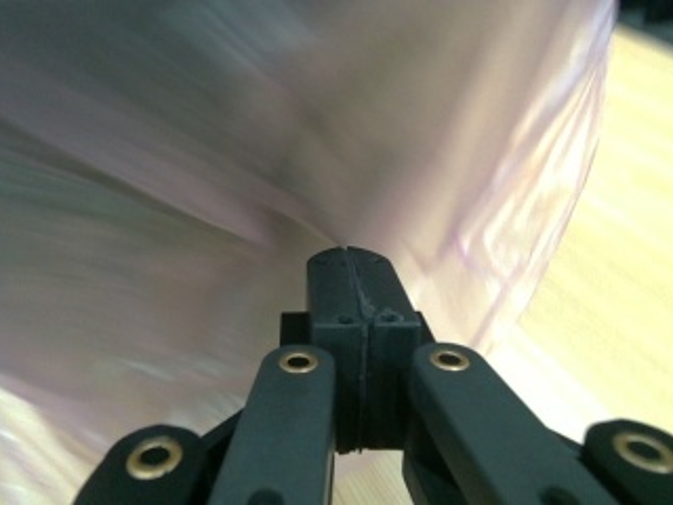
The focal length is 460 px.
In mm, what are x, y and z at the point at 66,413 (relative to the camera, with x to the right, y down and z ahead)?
(-116, 69, 188)

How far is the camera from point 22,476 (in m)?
0.178

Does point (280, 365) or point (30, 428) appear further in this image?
point (30, 428)

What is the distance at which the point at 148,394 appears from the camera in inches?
7.26

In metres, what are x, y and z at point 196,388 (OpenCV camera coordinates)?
(-0.058, 0.056, 0.184)

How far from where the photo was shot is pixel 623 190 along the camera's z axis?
30.7 centimetres

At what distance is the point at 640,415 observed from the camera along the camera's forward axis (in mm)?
213

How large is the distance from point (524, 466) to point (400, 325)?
32 millimetres

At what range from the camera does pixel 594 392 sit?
0.218 meters

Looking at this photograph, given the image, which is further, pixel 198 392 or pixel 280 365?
pixel 198 392

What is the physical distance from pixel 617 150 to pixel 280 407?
0.354 m

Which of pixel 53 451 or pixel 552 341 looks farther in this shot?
pixel 552 341

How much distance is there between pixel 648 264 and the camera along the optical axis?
0.269 meters

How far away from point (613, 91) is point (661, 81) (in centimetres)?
4.9

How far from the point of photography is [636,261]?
0.882 feet

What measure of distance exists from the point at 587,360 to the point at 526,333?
2.9cm

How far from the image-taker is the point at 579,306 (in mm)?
248
